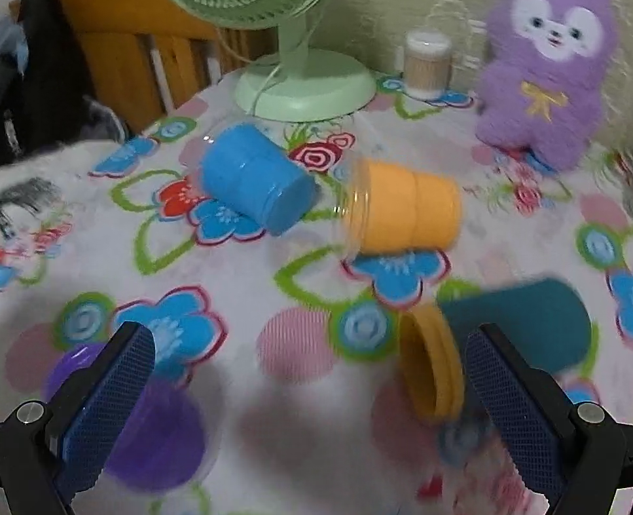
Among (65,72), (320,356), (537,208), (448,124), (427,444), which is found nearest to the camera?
(427,444)

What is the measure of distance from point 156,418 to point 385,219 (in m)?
0.171

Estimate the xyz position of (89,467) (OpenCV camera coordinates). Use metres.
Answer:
(-0.049, 0.048, 0.070)

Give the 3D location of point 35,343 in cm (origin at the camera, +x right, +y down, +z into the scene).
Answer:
(-21.2, 7.1, 24.8)

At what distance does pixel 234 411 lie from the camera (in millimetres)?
223

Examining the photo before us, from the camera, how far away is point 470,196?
333 mm

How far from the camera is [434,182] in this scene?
26.1 centimetres

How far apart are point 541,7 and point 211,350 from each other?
0.403 m

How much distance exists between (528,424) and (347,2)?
0.521 m

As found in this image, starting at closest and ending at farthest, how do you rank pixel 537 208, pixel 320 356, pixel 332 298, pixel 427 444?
1. pixel 427 444
2. pixel 320 356
3. pixel 332 298
4. pixel 537 208

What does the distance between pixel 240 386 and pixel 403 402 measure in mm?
97

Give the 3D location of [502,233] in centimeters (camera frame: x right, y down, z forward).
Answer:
(15.2, -1.7, 30.4)

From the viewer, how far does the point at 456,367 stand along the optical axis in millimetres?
180

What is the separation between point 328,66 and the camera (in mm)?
457

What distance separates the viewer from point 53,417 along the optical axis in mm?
68

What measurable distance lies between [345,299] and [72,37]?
2.973ft

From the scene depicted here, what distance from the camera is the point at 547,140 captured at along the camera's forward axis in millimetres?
333

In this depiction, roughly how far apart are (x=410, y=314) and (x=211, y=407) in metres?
0.128

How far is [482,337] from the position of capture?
0.342 feet

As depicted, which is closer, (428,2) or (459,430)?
(459,430)

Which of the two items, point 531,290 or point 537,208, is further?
point 537,208

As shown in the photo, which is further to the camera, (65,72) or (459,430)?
(65,72)

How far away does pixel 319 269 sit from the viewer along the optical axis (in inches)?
11.39
